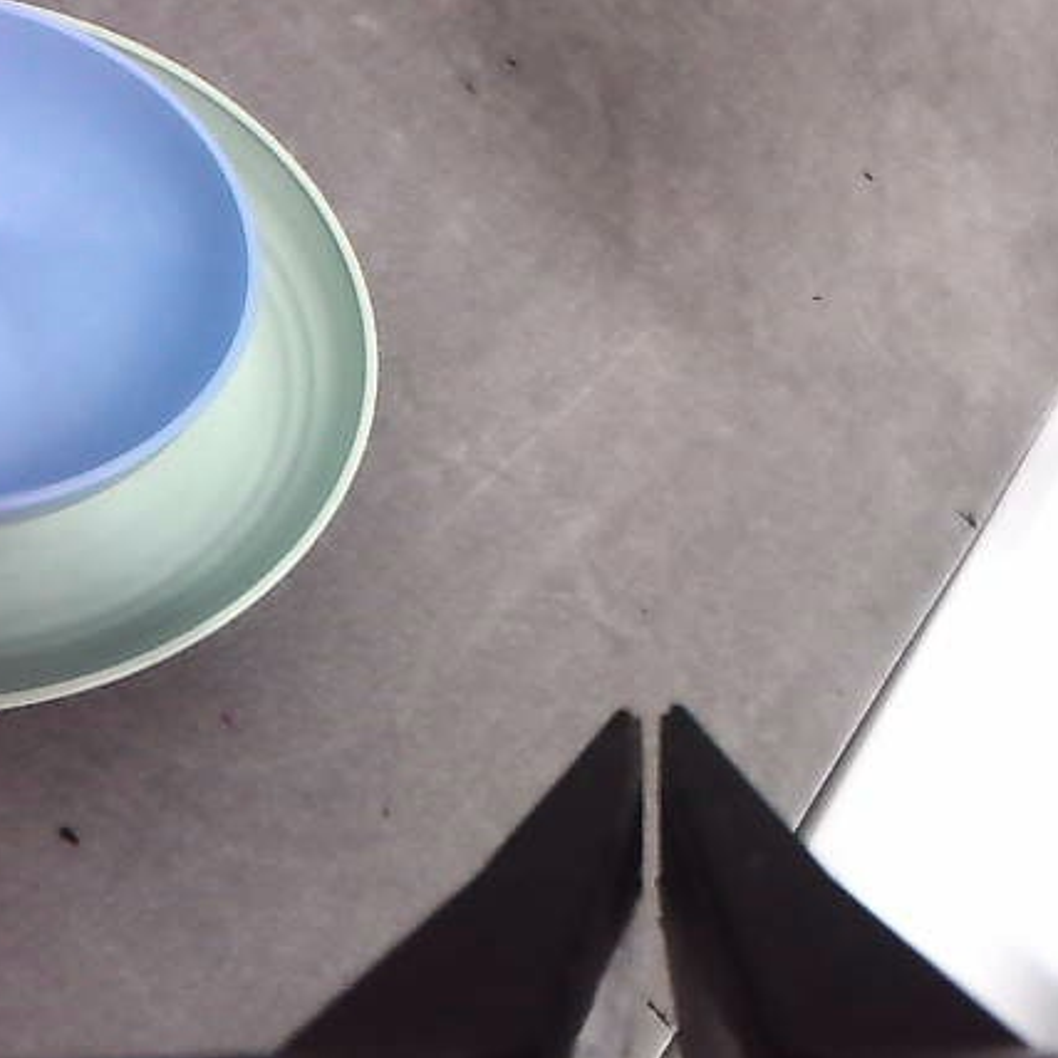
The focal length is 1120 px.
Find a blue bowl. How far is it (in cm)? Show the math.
Location: (53, 258)
Edges: (49, 18), (49, 504)
Size in the image = 504 − 18 = 486 px
Actual size ≈ 11.3 cm
Depth = focal length × actual size / size in the image = 1120 × 11.3 / 486 = 26.0 cm
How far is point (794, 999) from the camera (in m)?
0.071
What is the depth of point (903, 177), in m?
0.508
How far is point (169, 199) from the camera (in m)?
0.278
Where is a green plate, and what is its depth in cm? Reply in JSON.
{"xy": [53, 605], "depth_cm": 26.4}
